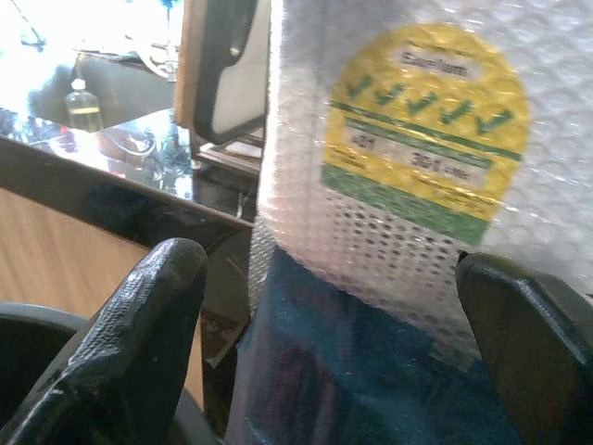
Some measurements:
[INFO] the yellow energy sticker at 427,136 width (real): 3.2 in.
